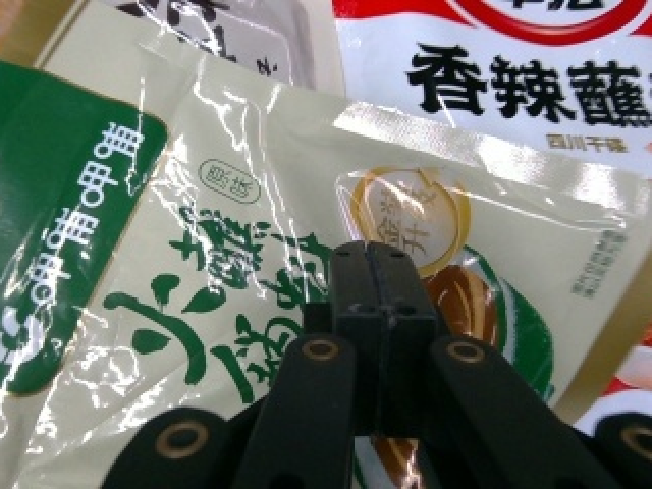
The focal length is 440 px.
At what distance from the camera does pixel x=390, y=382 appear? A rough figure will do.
8 cm.
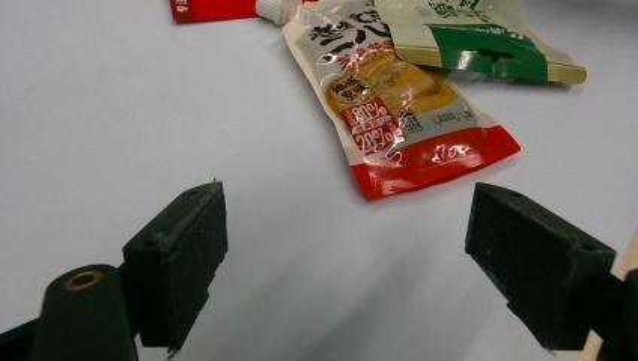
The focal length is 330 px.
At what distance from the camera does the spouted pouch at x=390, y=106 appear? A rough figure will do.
17 cm.
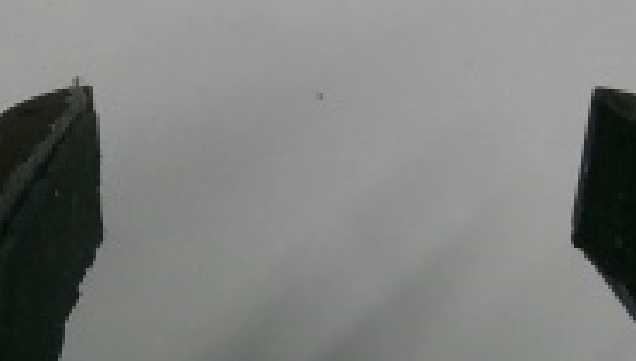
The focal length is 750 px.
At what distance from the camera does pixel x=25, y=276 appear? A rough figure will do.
7 cm.
